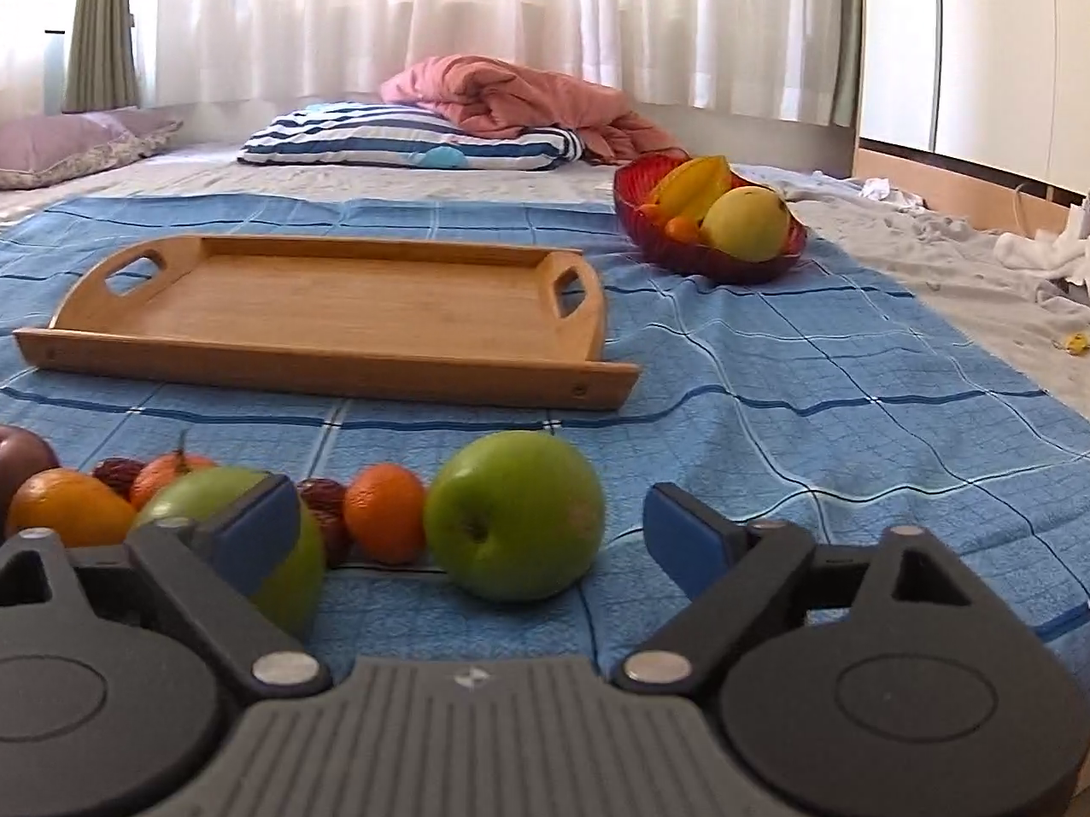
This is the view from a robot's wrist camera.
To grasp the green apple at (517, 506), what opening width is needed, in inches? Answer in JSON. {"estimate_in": 2.3}
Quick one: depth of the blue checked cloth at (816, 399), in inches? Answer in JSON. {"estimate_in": 13.8}
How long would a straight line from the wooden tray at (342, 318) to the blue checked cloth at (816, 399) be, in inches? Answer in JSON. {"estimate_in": 12.4}
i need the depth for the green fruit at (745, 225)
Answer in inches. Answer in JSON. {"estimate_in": 22.2}
